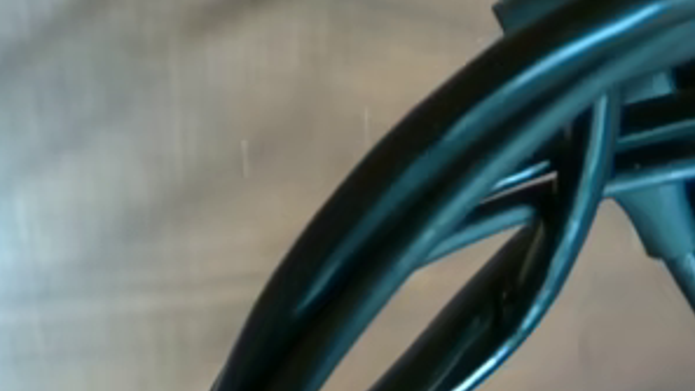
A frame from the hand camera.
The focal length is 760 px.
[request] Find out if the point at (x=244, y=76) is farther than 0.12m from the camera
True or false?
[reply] True.
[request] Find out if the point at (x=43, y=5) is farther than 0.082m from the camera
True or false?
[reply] True.
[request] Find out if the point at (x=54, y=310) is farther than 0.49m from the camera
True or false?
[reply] False.
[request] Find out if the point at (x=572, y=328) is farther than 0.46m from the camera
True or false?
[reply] False.
